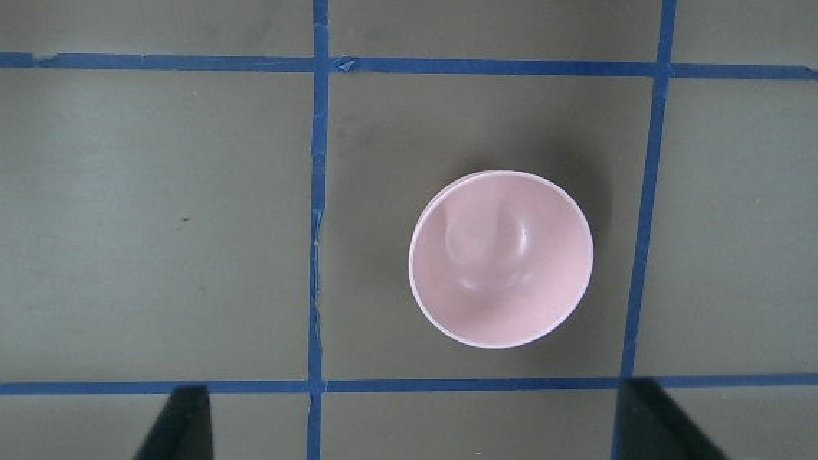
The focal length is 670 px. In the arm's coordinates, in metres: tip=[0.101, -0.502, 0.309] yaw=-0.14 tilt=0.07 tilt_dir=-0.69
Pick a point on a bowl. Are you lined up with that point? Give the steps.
Bowl: pixel (503, 247)
Going straight down, the gripper lands at: (354, 179)
Error right in the image ≈ 0.106 m
Error up in the image ≈ -0.054 m
Image right, in the arm's axes = (cos(yaw), sin(yaw)) = (cos(-0.14), sin(-0.14)) = (0.990, -0.140)
Image up, in the arm's axes = (-sin(yaw), cos(yaw)) = (0.140, 0.990)
Move = error right × image right + error up × image up = 0.106 × (0.990, -0.140) + (-0.054) × (0.140, 0.990) = (0.097, -0.068) m
New position = tip + move = (0.101, -0.502) + (0.097, -0.068) = (0.198, -0.570) m
Distance to move = √(0.097² + (-0.068)²) = 0.118 m
Lined up (within 0.02 m)? 0.118 ≥ 0.02, so no
